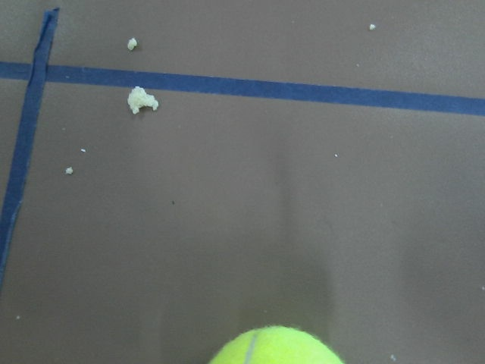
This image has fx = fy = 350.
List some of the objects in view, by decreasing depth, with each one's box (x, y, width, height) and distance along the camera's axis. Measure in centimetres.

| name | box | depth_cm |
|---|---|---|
| white crumb | [127, 38, 11, 13] | 20.1 |
| blue tape strip | [0, 61, 31, 19] | 20.1 |
| blue tape strip | [0, 62, 485, 54] | 20.0 |
| white crumb | [127, 86, 31, 28] | 19.6 |
| blue tape strip | [0, 8, 58, 279] | 19.0 |

